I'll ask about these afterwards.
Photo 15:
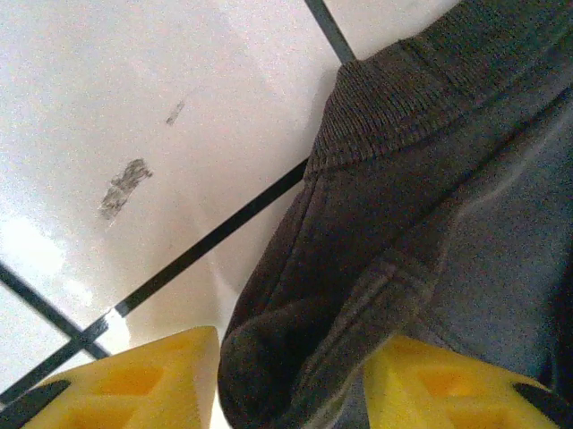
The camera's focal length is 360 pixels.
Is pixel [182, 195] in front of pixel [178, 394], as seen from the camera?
no
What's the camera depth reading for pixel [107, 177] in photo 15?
I'd estimate 8.5 centimeters.
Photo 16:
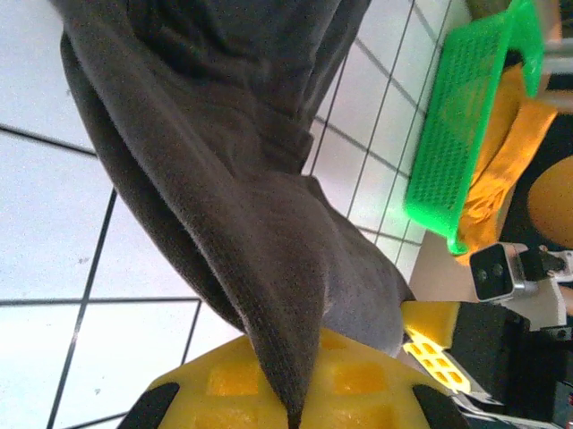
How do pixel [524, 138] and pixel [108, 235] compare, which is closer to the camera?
Pixel [108, 235].
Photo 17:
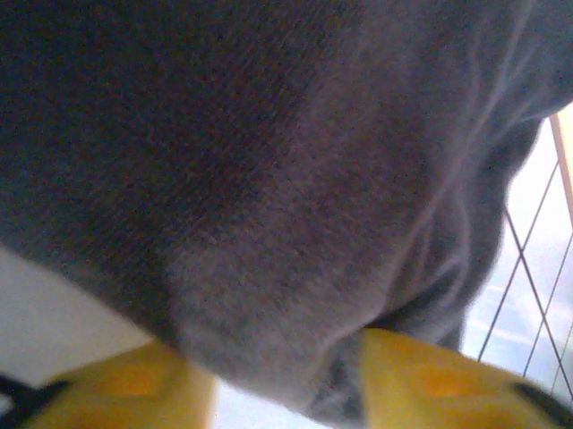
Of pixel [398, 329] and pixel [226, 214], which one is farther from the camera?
Pixel [398, 329] is further.
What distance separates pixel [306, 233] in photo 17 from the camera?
Approximately 7.0 centimeters.
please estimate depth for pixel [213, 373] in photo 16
That's 6.9 centimeters.
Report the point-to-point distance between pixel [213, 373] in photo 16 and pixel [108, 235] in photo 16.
Best guess: 20.7 centimeters.
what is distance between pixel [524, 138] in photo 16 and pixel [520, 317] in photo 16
About 37.5 centimeters apart.
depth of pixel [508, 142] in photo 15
10.0 centimeters or so.
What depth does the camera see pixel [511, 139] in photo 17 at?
Estimated at 13.5 centimeters.
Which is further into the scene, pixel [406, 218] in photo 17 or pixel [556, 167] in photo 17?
Pixel [556, 167] in photo 17, I'd say.
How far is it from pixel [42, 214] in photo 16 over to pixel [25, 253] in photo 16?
It's about 2.5 centimeters.
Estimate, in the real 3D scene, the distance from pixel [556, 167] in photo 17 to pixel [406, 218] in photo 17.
I'd say 29.8 centimeters.
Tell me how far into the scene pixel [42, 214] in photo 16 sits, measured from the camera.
That's 21.2 centimeters.
